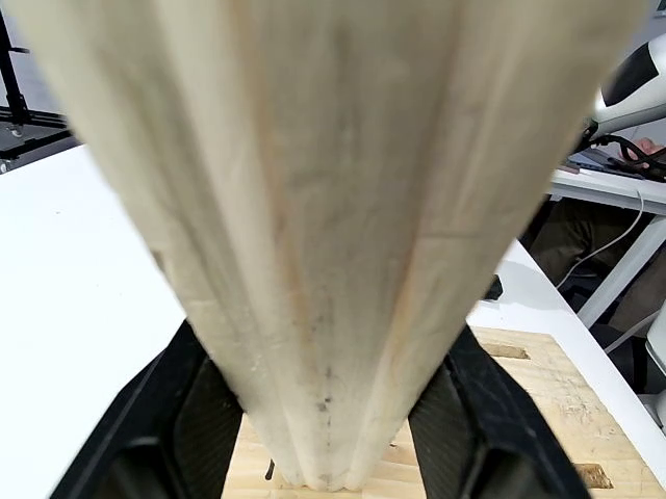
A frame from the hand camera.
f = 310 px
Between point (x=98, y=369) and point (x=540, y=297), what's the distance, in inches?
16.9

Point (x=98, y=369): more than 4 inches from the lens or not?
yep

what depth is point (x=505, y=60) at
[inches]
1.4

